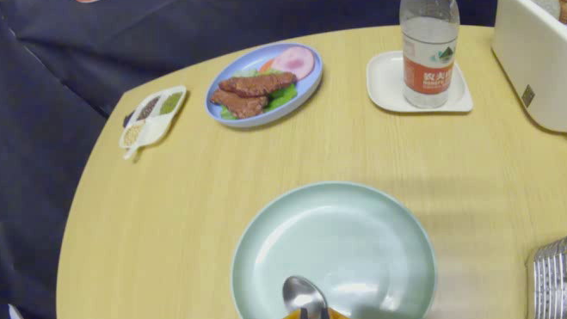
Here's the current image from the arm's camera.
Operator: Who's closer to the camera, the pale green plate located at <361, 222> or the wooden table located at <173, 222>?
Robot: The pale green plate is nearer.
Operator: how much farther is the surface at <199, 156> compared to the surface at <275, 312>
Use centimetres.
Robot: by 18.2 centimeters
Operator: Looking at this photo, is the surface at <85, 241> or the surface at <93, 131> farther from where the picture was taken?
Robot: Probably the surface at <93, 131>.
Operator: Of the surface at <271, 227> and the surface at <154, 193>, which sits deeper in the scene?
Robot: I'd go with the surface at <154, 193>.
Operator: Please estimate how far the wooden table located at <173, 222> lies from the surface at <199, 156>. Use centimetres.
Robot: roughly 12.4 centimeters
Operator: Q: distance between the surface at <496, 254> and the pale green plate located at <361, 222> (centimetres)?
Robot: Roughly 15.5 centimeters.
